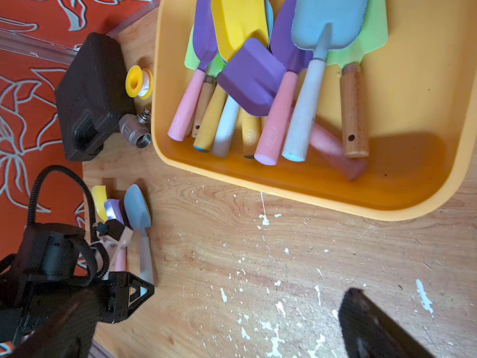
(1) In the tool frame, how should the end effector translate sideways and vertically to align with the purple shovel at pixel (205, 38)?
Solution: left: 0.024 m and up: 0.066 m
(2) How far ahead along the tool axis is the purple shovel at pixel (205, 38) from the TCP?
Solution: approximately 0.349 m
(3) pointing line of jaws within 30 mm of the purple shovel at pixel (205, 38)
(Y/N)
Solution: N
